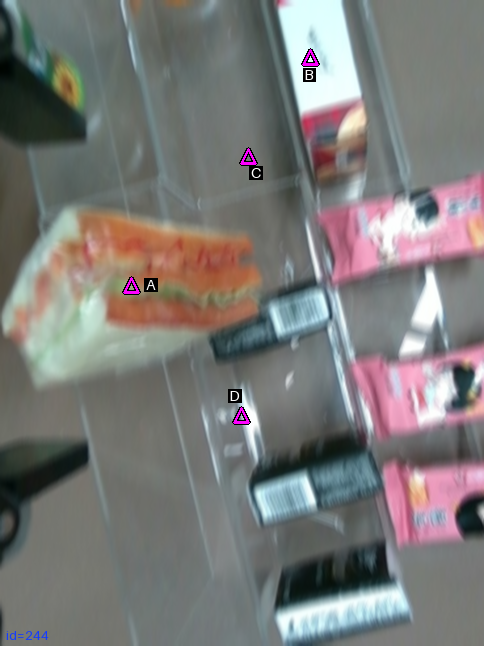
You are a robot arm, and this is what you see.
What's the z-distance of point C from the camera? Roughly 17.1in.
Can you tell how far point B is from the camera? Roughly 12.4in.
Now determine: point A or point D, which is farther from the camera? Point D.
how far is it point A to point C Roughly 10.8in.
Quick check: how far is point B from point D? Roughly 10.8in.
